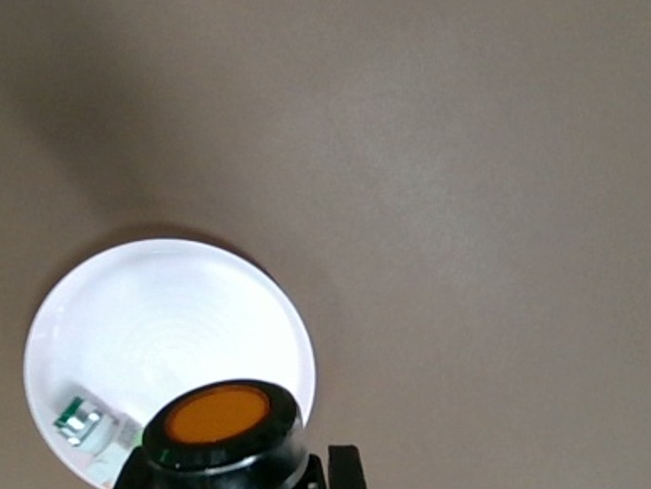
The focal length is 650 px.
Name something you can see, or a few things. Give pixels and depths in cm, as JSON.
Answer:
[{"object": "orange switch", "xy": [228, 447], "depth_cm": 12.5}]

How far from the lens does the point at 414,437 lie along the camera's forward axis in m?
0.449

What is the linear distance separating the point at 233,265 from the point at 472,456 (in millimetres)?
215

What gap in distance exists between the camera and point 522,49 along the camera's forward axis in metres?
0.400

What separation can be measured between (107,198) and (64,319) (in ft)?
0.269

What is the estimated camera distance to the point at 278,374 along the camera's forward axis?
0.423 m

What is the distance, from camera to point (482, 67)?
1.313 ft

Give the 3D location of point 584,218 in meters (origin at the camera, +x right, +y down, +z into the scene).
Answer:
(0.166, -0.017, 0.426)

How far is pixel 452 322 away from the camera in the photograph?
43.4 cm

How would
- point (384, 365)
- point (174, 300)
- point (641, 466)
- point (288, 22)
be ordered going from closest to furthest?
point (288, 22), point (174, 300), point (384, 365), point (641, 466)

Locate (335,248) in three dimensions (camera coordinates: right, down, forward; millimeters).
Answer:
(6, 3, 416)

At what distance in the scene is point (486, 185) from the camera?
0.416m

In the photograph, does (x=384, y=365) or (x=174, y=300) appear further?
(x=384, y=365)

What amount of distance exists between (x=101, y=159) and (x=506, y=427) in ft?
1.061

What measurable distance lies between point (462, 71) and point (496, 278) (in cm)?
13.4

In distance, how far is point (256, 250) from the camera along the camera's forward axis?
1.351ft

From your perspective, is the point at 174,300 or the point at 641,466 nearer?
the point at 174,300

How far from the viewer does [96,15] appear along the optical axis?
1.223 ft
